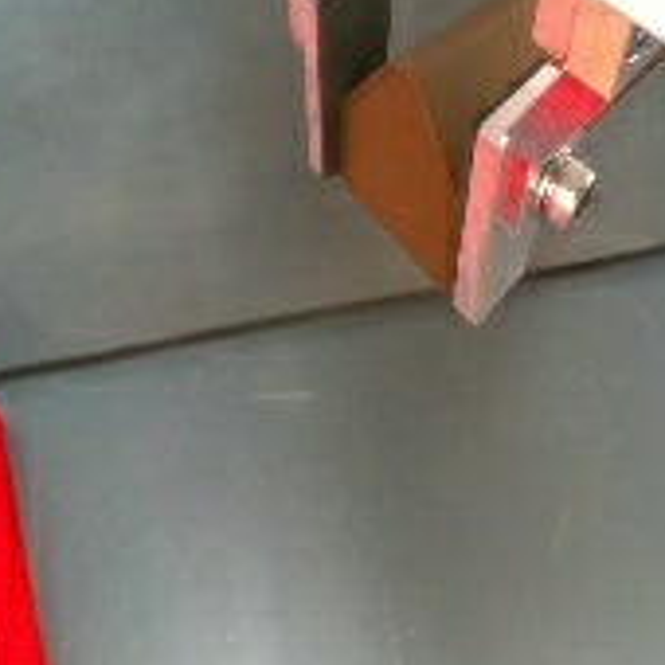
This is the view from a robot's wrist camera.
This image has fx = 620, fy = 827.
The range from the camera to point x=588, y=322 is 28.0 centimeters.
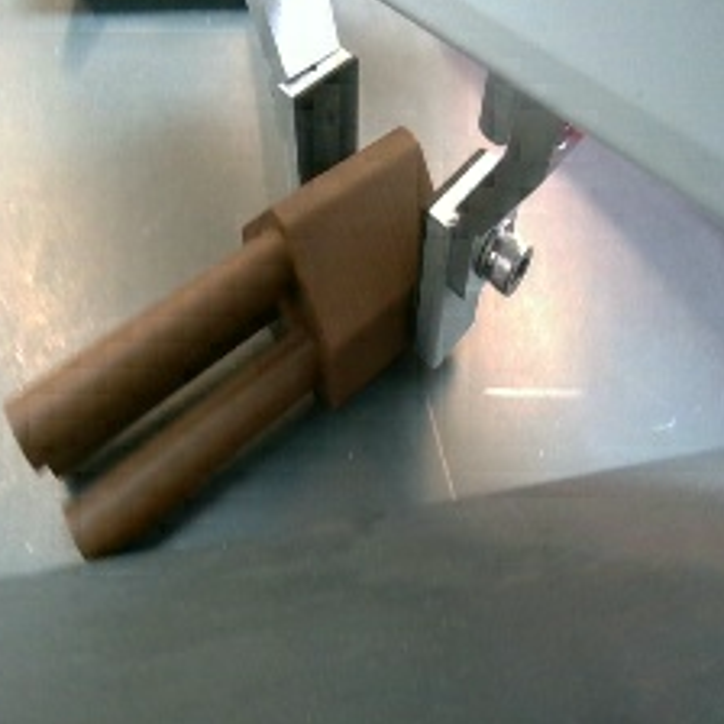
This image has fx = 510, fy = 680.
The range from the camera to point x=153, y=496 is 11.6 centimeters.
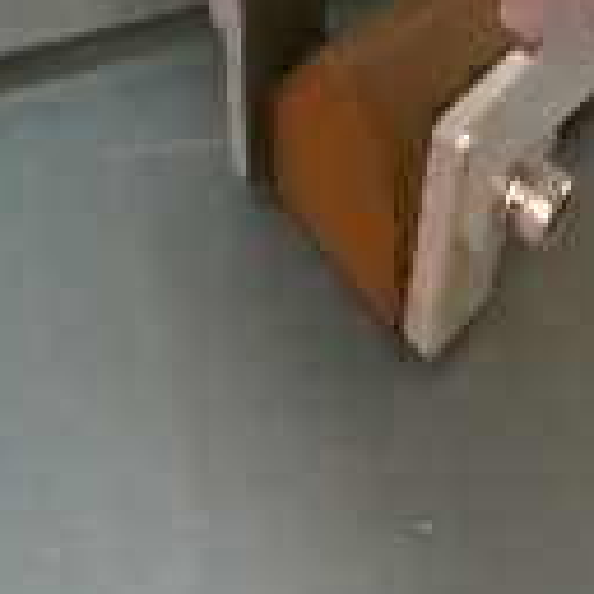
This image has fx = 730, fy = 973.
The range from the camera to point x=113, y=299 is 15.6 centimeters.
